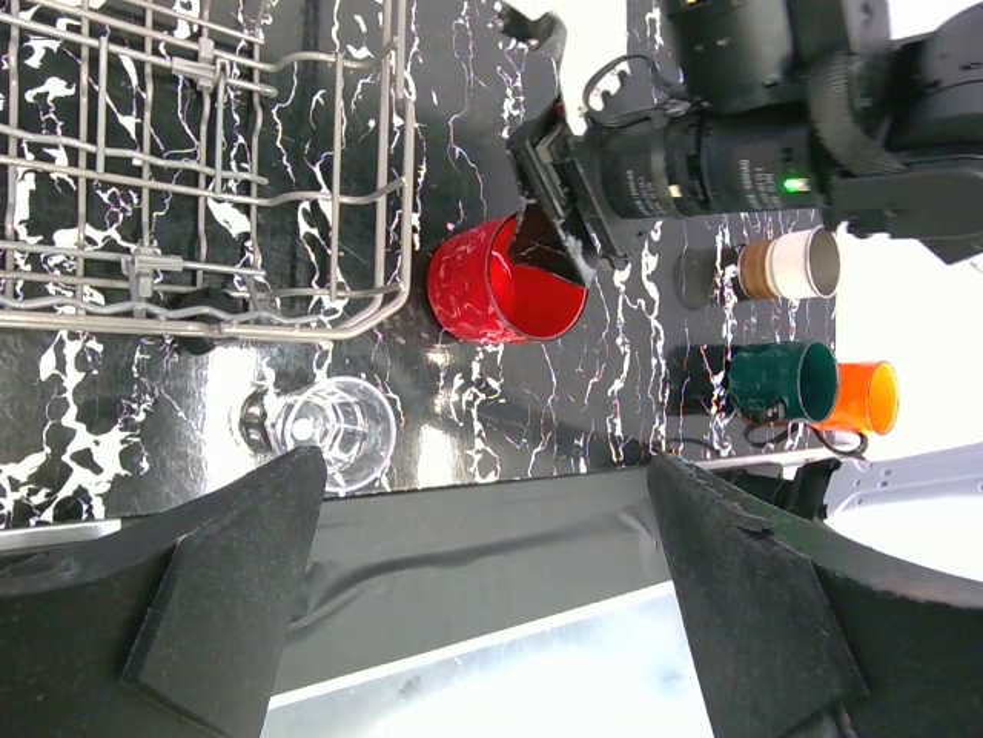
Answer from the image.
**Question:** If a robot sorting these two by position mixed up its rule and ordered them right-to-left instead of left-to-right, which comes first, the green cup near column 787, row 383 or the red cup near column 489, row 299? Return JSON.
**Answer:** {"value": "the green cup"}

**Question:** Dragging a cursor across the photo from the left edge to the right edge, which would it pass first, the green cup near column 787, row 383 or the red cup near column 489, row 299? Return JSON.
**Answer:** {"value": "the red cup"}

